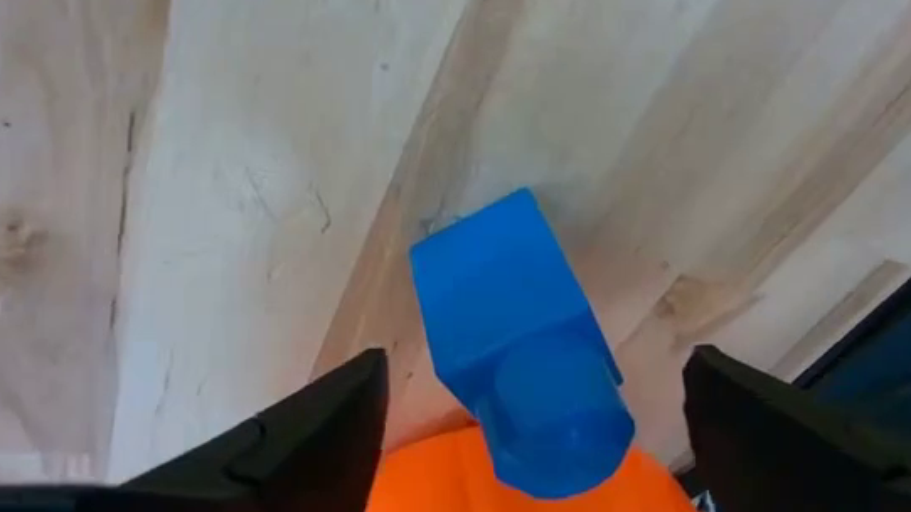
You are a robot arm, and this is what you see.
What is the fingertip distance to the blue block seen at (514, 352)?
14 mm
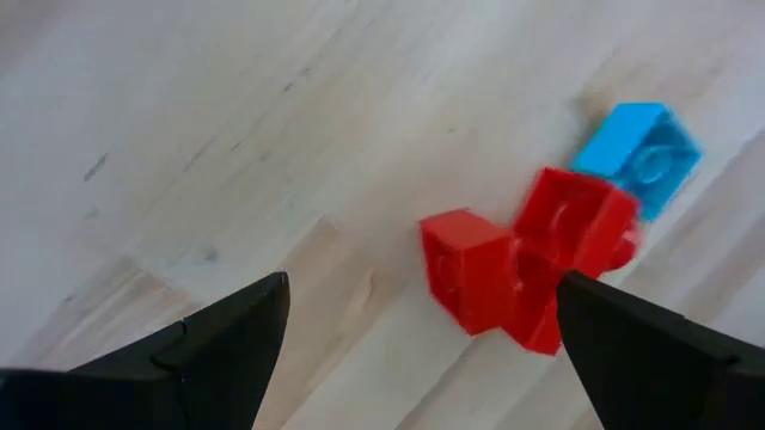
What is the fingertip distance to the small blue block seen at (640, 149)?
95 mm
